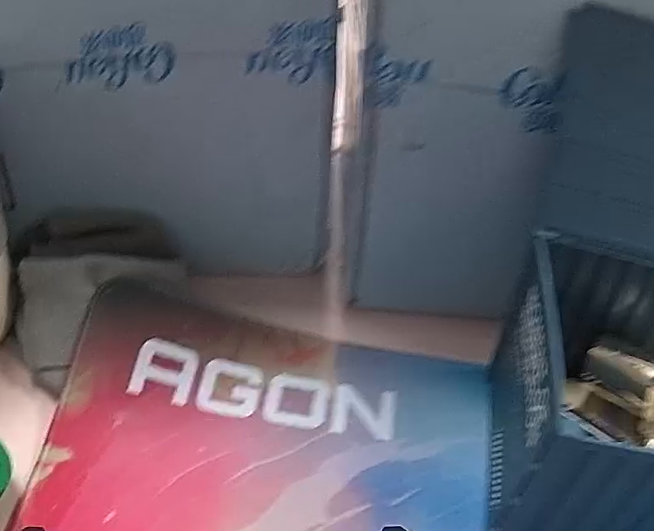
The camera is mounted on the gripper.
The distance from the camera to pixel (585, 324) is twelve inches.
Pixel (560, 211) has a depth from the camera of eleven inches.
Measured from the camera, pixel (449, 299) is fourteen inches away.
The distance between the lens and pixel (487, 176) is twelve inches.
